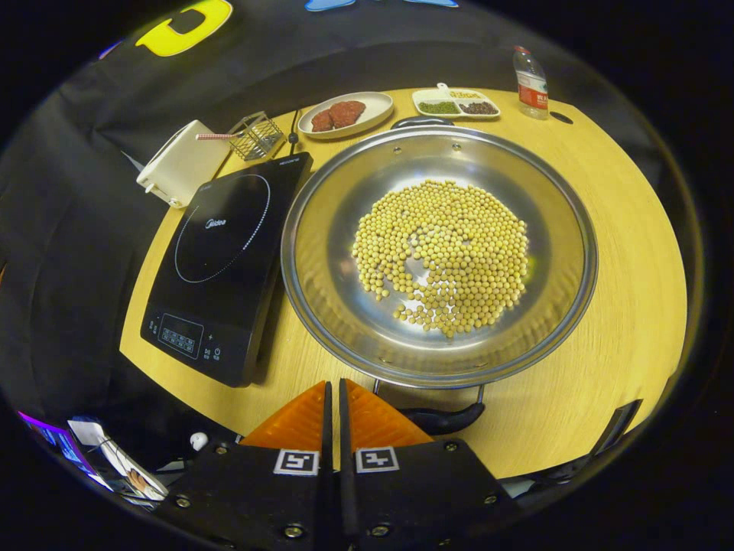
- Between the white toaster at pixel (180,164) and the spot at pixel (433,443), which is further from where the shot was taken?
- the white toaster at pixel (180,164)
- Checking: how far is the black induction cooktop at pixel (221,260) from my camera right now? No need to be exact.
- approximately 257 millimeters
- depth check: the spot at pixel (203,229) beyond the wide steel pot at pixel (329,230)?
- yep
- Say how much deeper the spot at pixel (231,158) sits than the spot at pixel (491,409). No need to be exact.
- approximately 304 millimeters
- Looking at this photo, what's the depth of the spot at pixel (319,193)? No need to be exact.
- approximately 254 millimeters
- Who's farther from the camera here, the spot at pixel (171,211) or the spot at pixel (179,307)?
- the spot at pixel (171,211)
- Calculate the distance from the black induction cooktop at pixel (221,260) to the wide steel pot at pixel (329,230). No need to be exact.
- approximately 138 millimeters
